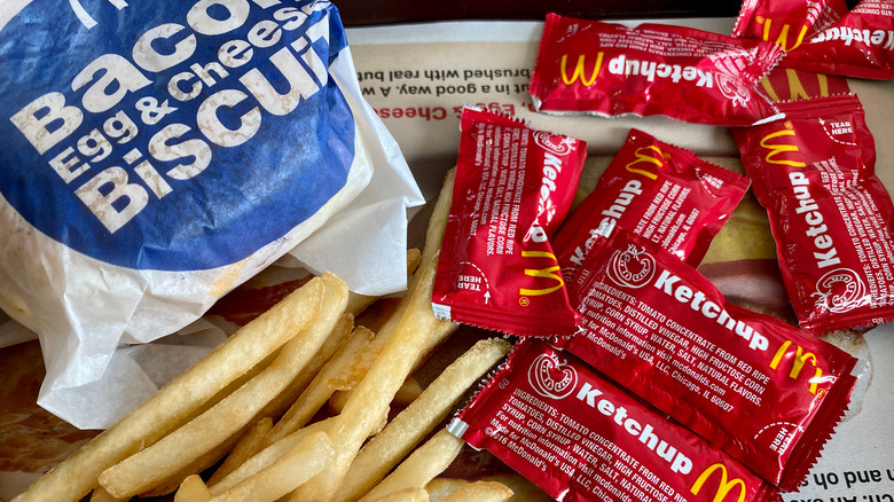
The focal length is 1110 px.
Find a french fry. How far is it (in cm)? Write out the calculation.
Position in the image: (268, 410)
Endpoints: (140, 495), (353, 326)
Apparent size = √((353 − 140)² + (495 − 326)²) = 272 px
Real size ≈ 6.5 cm
Depth = focal length × real size ÷ apparent size = 1110 × 6.5 ÷ 272 = 26.5 cm
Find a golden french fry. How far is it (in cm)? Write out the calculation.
Position in the image: (267, 456)
Endpoints: (211, 492), (332, 417)
Apparent size = √((332 − 211)² + (492 − 417)²) = 142 px
Real size ≈ 3.1 cm
Depth = focal length × real size ÷ apparent size = 1110 × 3.1 ÷ 142 = 24.2 cm
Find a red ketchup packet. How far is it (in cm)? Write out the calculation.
Position in the image: (708, 358)
Endpoints: (578, 273), (828, 436)
Apparent size = √((828 − 578)² + (436 − 273)²) = 298 px
Real size ≈ 7.4 cm
Depth = focal length × real size ÷ apparent size = 1110 × 7.4 ÷ 298 = 27.6 cm
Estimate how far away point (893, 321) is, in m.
0.298
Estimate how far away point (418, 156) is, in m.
0.325
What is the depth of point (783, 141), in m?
0.320
